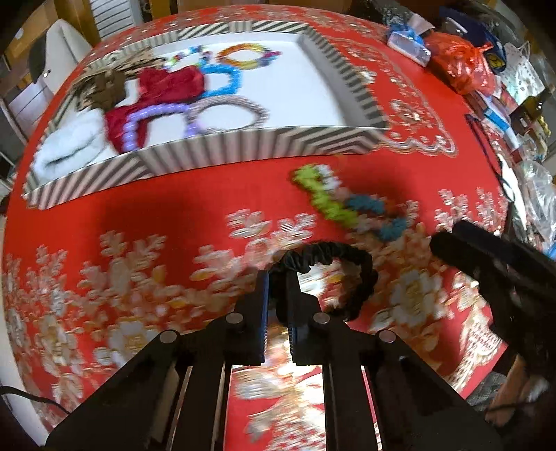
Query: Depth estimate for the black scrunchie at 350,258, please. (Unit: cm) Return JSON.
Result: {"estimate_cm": 13.5}
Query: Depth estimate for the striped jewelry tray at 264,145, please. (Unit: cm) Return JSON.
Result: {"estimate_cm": 13.4}
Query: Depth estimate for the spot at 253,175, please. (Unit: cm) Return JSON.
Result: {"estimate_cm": 15.0}
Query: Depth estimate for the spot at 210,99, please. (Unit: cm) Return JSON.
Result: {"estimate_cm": 16.1}
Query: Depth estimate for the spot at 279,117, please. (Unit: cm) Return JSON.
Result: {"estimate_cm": 16.8}
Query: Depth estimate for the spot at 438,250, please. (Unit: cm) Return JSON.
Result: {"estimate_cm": 9.8}
